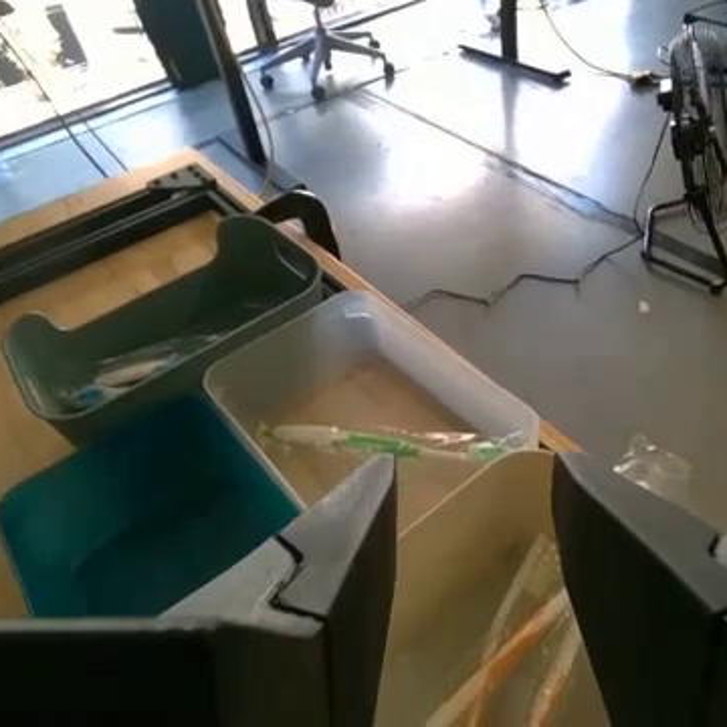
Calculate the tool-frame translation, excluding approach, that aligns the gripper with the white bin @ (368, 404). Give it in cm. 4.9cm left, 13.3cm down
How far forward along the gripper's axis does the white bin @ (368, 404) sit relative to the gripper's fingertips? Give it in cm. ~32.3cm
